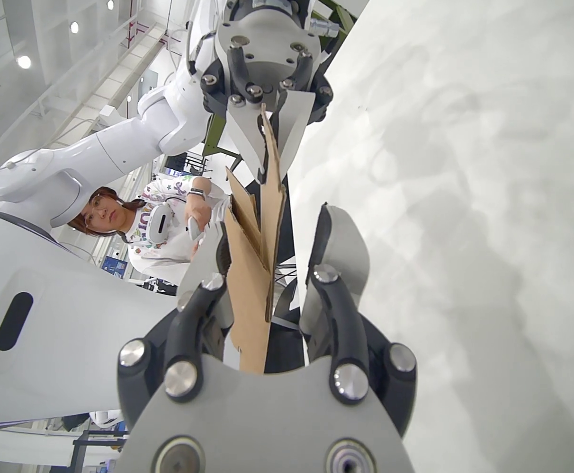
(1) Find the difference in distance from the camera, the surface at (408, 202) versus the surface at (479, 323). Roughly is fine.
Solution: About 8 centimeters further away.
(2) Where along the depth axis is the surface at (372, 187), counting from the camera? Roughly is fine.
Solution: It's roughly 31 centimeters from the lens.
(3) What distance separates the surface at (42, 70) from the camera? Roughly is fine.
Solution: Its depth is about 320 centimeters.
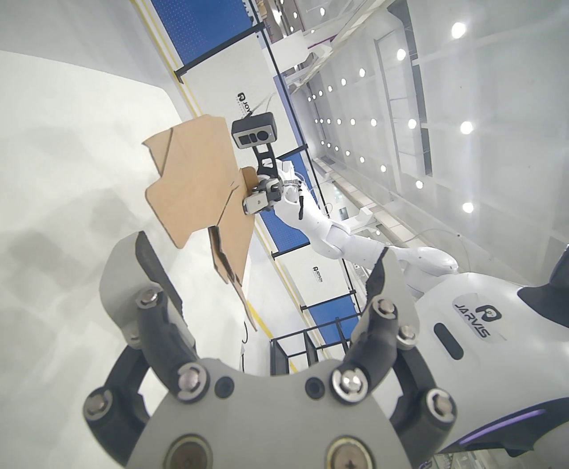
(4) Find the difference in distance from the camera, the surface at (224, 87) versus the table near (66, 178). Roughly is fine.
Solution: About 235 centimeters further away.
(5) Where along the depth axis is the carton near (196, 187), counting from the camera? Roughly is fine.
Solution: It's roughly 15 centimeters from the lens.
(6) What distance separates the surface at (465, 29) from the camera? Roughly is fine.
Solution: Its depth is about 242 centimeters.
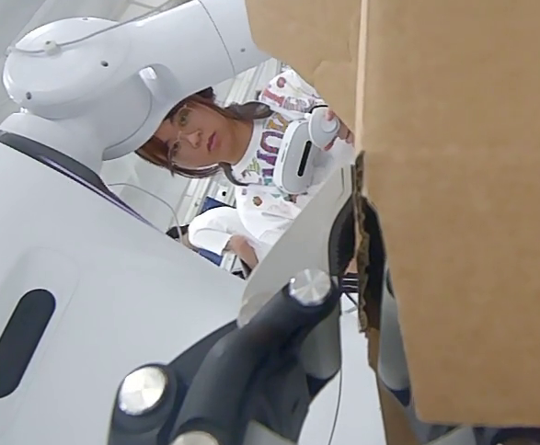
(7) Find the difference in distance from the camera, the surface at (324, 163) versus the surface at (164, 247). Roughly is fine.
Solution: About 48 centimeters further away.
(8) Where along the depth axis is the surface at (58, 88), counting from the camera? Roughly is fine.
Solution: It's roughly 44 centimeters from the lens.
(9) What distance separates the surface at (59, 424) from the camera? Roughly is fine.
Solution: Its depth is about 35 centimeters.
